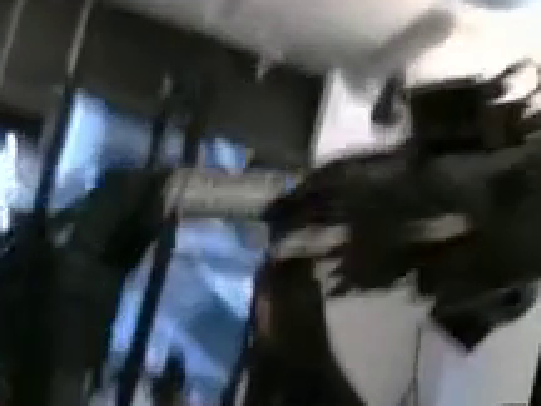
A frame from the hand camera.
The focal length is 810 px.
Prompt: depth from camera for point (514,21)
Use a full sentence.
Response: Point (514,21) is at a depth of 3149 millimeters.

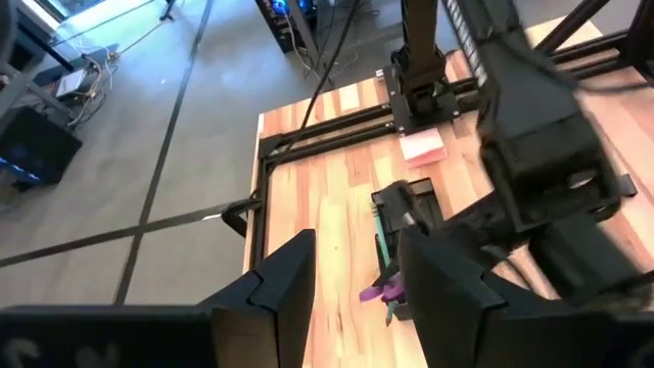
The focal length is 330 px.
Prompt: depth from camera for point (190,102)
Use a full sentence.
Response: Point (190,102) is at a depth of 2704 millimeters.

